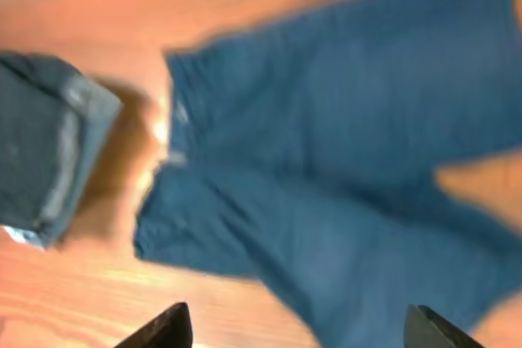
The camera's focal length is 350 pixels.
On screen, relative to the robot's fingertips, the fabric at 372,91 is higher.
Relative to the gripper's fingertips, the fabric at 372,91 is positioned 3 inches to the right, 0 inches up and 16 inches forward.
